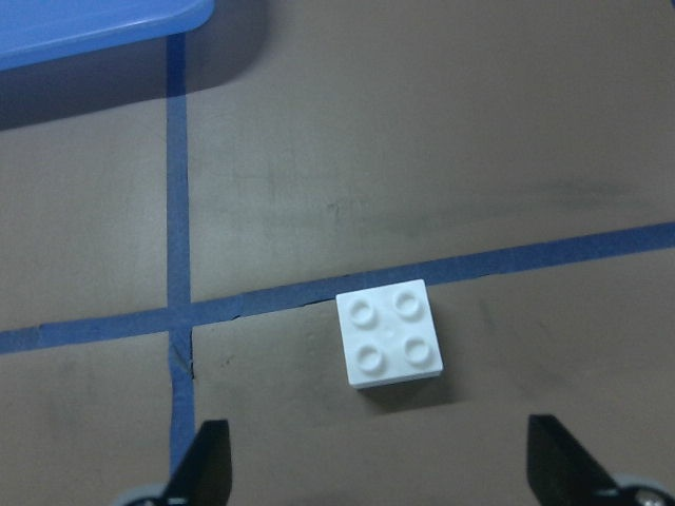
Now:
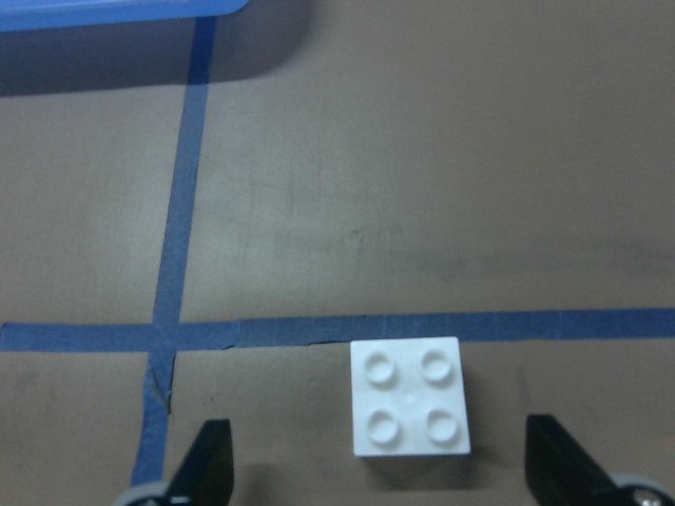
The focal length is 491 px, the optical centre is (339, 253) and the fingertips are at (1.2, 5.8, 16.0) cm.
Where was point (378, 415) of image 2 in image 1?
[365, 350]
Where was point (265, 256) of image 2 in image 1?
[256, 237]
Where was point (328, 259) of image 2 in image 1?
[311, 232]
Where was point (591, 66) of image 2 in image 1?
[521, 37]
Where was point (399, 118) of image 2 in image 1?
[357, 102]
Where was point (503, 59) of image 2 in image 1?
[443, 39]
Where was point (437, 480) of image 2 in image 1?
[423, 400]
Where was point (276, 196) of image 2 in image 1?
[259, 184]
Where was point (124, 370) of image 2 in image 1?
[150, 348]
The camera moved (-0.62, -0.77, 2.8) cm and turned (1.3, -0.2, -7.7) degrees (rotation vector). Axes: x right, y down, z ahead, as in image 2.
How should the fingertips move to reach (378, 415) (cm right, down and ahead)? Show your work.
In image 1: (365, 350)
Lens distortion: small
With the camera's turn undone = (365, 350) rotated by (-1.3, 0.2, 7.7) degrees = (353, 364)
Parallax in y = 364 - 415 = -51 px
Pixels from centre = 364 - 253 = 111 px
Depth = (focal length * move down - pixels from centre * move ahead) / parallax = (491 * (-0.77) - 111 * 2.8) / (-51) = (-378.07 - 310.8) / (-51) = -688.87 / (-51) = 13.5 cm
Right of the camera = (x - centre x) * depth / focal length = (378 - 339) * 13.5 / 491 = 1.1 cm
Down from the camera = (y - centre y) * depth / focal length = (415 - 253) * 13.5 / 491 = 4.5 cm
Offset = (right, down, depth) - fingertips = (1.1, 4.5, 13.5) - (1.2, 5.8, 16.0) = (-0.1, -1.3, -2.5) cm
If I closed now, would that point be between the fingertips? maybe
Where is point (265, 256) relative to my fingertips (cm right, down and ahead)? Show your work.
In image 1: (256, 237)
Lens distortion: small
With the camera's turn undone = (256, 237) rotated by (-1.3, 0.2, 7.7) degrees = (260, 237)
Parallax in y = 237 - 256 = -19 px
Pixels from centre = 237 - 253 = -16 px
Depth = (focal length * move down - pixels from centre * move ahead) / parallax = (491 * (-0.77) - (-16) * 2.8) / (-19) = (-378.07 - (-44.8)) / (-19) = -333.27 / (-19) = 17.5 cm
Right of the camera = (x - centre x) * depth / focal length = (265 - 339) * 17.5 / 491 = -2.6 cm
Down from the camera = (y - centre y) * depth / focal length = (256 - 253) * 17.5 / 491 = 0.1 cm
Offset = (right, down, depth) - fingertips = (-2.6, 0.1, 17.5) - (1.2, 5.8, 16.0) = (-3.8, -5.7, 1.5) cm
If I closed now, would that point be between the fingertips? no
